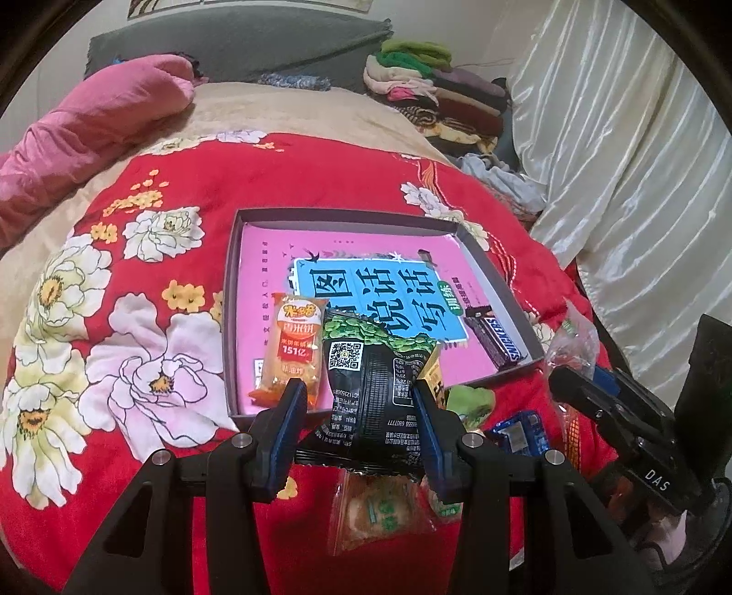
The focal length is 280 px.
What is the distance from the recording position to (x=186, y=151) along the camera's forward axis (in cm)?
38.8

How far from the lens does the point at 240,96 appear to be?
0.845 metres

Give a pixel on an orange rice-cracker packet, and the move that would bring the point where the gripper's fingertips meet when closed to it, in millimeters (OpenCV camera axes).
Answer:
(293, 348), offset (-48, -10, 69)

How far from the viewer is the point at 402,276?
0.313m

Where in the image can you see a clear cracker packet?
(375, 513)

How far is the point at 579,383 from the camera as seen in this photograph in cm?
12.1

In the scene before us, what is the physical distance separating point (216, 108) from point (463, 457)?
3.584 feet

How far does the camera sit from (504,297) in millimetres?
315

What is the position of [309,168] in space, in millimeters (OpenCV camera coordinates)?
(-90, -251, 439)

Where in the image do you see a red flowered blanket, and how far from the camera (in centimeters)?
(137, 366), 17.9 centimeters

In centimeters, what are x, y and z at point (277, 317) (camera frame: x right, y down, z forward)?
(-6.5, 0.3, 21.3)

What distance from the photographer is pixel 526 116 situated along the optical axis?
1256 millimetres

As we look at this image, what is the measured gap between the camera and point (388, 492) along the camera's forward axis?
0.530 ft

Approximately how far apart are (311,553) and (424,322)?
0.229 metres

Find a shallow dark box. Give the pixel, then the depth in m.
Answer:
[228,321], 0.203 m

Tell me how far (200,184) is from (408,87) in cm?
151.8

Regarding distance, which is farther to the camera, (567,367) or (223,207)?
(223,207)

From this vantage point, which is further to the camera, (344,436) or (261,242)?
(261,242)

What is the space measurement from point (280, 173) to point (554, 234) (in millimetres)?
1446

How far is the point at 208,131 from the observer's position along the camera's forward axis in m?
0.517

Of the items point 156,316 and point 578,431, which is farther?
point 578,431
